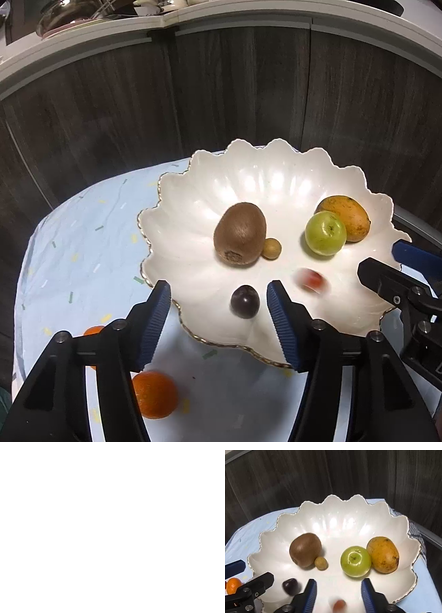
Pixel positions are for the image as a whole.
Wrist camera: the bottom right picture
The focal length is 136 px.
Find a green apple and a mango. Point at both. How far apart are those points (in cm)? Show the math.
Green apple: pixel (355, 561), depth ≈ 19.4 cm
Mango: pixel (383, 554), depth ≈ 19.3 cm
Gap across the image ≈ 4.3 cm
Depth gap = 19.4 - 19.3 = 0.1 cm
Distance = √(gap across the image² + depth gap²) = √(4.3² + 0.1²) = 4.3 cm
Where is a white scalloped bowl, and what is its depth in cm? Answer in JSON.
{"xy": [293, 523], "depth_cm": 29.4}
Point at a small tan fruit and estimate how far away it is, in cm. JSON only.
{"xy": [321, 563], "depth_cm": 23.0}
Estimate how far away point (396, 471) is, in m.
0.320
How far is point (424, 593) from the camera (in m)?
0.175
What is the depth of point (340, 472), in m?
0.535
